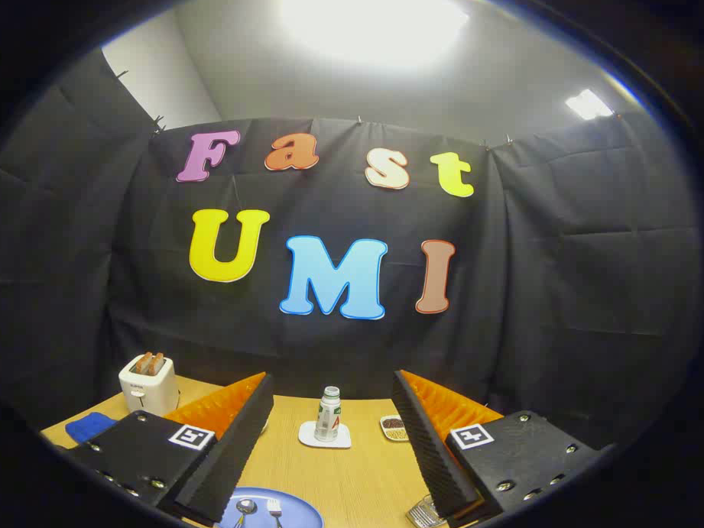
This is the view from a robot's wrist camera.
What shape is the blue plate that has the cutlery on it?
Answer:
The blue plate is round.
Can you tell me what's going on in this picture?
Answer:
A two-fingered gripper is open over a wooden table with a toaster, a bottle and a plate of cutlery, in front of a black curtain decorated with colourful letters.
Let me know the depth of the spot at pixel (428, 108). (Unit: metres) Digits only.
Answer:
1.312
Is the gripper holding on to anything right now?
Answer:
No, nothing.
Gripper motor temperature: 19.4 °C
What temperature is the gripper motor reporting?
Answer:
19.4 °C
